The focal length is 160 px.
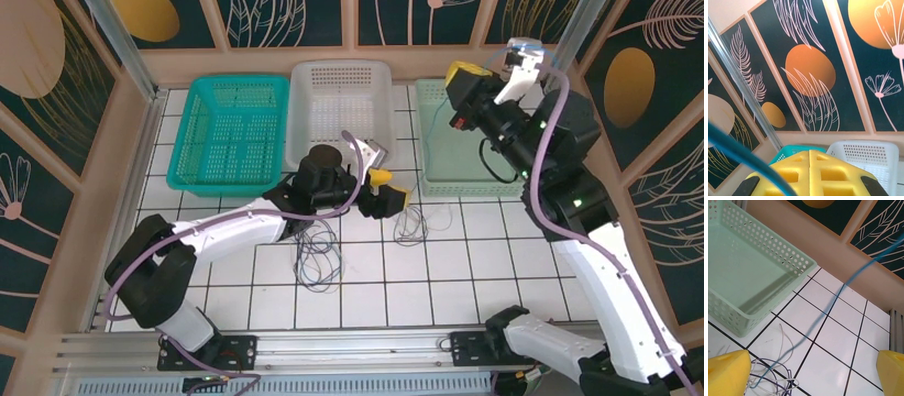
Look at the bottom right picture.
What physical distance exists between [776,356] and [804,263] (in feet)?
0.808

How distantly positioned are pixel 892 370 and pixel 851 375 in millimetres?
298

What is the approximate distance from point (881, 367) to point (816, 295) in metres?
0.384

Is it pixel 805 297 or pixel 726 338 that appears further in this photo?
pixel 805 297

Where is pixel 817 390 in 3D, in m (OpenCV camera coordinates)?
(0.021, 0.167, 0.290)

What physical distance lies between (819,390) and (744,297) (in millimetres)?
240

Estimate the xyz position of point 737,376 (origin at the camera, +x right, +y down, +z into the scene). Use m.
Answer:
(-0.034, 0.039, 0.081)

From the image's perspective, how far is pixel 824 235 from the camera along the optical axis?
0.581 m

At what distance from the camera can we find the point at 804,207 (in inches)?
22.05

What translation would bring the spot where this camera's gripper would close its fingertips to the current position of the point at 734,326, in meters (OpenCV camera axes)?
(-0.126, 0.014, 0.184)

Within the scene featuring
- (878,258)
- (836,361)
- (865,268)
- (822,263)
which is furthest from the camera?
(822,263)

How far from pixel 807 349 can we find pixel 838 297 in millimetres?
223

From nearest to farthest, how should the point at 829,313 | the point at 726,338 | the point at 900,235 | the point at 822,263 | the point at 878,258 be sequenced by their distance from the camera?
the point at 726,338
the point at 829,313
the point at 900,235
the point at 878,258
the point at 822,263

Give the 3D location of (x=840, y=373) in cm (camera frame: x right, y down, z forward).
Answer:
(7.2, 15.7, 33.1)

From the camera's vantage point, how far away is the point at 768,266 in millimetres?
455

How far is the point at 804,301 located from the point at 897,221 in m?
0.365

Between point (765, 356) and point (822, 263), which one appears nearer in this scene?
point (765, 356)

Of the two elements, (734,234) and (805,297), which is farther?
(734,234)

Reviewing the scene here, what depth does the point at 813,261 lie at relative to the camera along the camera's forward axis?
0.421 m

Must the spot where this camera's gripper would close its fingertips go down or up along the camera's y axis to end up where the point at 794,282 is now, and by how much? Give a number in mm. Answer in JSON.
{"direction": "up", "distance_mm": 67}

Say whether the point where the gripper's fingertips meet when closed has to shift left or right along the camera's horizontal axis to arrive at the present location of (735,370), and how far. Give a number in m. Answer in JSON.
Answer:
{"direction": "left", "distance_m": 0.039}

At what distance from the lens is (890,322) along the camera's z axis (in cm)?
53.8

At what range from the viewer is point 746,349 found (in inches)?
11.31

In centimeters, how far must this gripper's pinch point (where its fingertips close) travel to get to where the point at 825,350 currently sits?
27.6

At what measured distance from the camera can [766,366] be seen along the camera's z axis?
28.2cm

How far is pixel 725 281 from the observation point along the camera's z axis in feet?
1.190

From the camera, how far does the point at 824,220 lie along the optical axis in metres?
0.554
